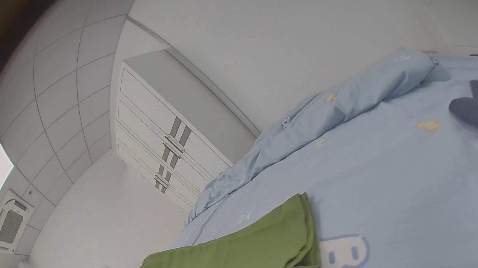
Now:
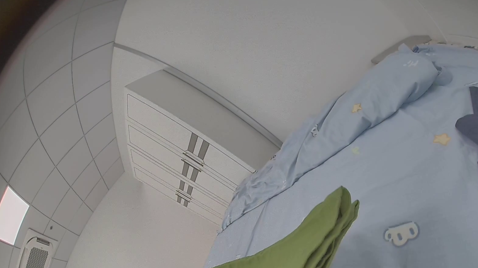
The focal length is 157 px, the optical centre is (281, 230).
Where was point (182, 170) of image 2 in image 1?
[162, 154]
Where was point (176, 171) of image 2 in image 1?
[156, 154]
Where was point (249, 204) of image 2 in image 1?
[212, 198]
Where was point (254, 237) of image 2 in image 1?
[201, 233]
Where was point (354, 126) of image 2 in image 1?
[325, 117]
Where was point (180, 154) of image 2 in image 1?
[162, 137]
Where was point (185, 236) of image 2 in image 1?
[159, 224]
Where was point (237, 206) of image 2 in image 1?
[203, 199]
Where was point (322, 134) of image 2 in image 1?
[291, 126]
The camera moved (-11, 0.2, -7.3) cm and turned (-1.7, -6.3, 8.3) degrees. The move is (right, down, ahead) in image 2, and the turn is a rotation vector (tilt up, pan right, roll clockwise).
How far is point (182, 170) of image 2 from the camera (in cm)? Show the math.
In image 1: (162, 154)
Lens distortion: too large to triangulate
Depth by eye ≈ 153.2 cm
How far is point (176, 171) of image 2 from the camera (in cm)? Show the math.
In image 1: (156, 154)
Lens distortion: too large to triangulate
Depth by eye ≈ 156.5 cm
